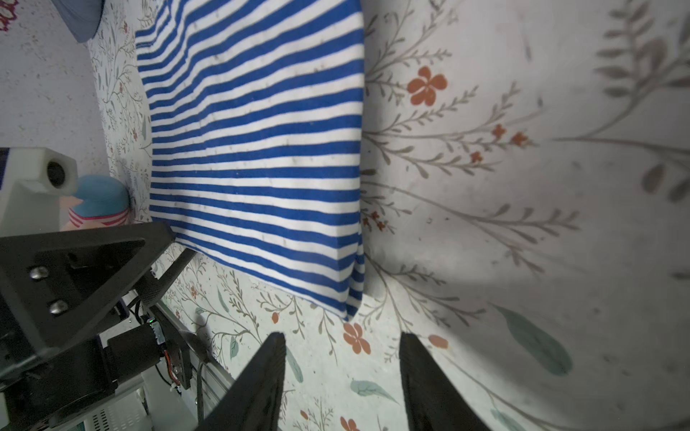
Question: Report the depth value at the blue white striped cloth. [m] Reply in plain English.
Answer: 0.131m.

